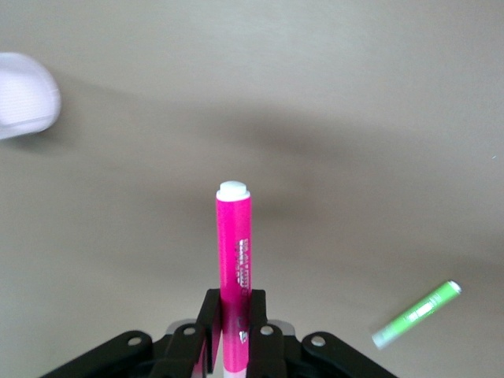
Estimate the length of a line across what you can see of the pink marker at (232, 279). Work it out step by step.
Physical size ≈ 1.4 cm
Opposite edges: (221, 279), (250, 279)
Size in pixels = 250 − 221 = 29 px
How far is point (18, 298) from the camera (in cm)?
44.8
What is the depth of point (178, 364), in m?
0.09
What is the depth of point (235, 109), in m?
0.32
